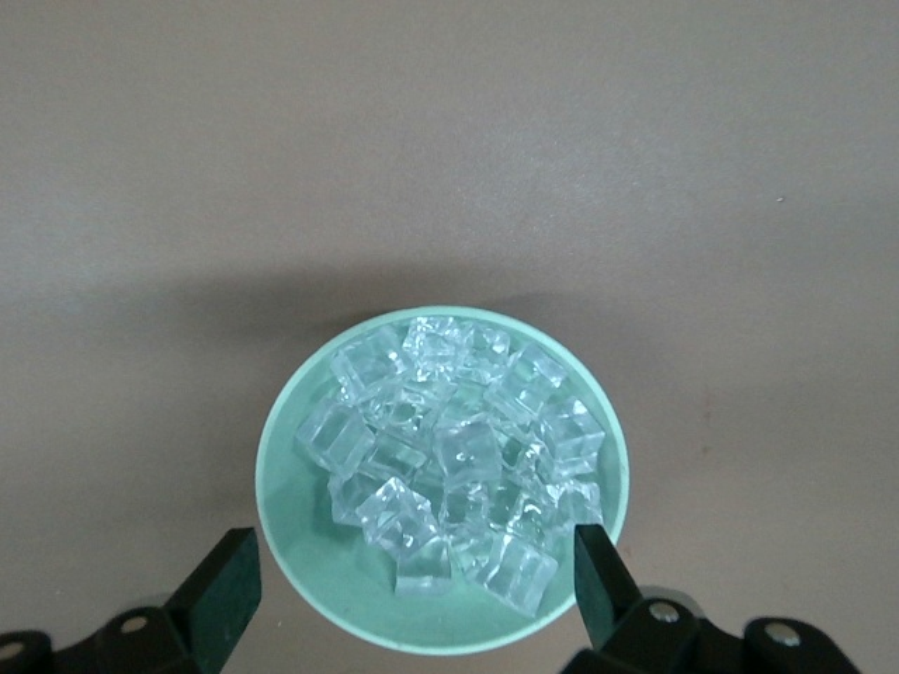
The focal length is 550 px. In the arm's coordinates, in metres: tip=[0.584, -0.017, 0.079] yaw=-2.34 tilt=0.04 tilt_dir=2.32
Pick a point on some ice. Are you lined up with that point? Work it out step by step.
Ice: pixel (458, 457)
Where the gripper would land: (424, 473)
Offset right in the picture ≈ 0.014 m
Offset up in the picture ≈ 0.007 m
Picture right, in the arm's axes = (cos(yaw), sin(yaw)) = (cos(-2.34), sin(-2.34)) = (-0.696, -0.718)
Picture up, in the arm's axes = (-sin(yaw), cos(yaw)) = (0.718, -0.696)
Move = offset right · picture right + offset up · picture up = 0.014 · (-0.696, -0.718) + 0.007 · (0.718, -0.696) = (-0.005, -0.015) m
Goal = tip + move = (0.584, -0.017) + (-0.005, -0.015) = (0.579, -0.032) m
Length of the move = √((-0.005)² + (-0.015)²) = 0.016 m
Lined up (within 0.02 m)? 0.016 < 0.02, so yes
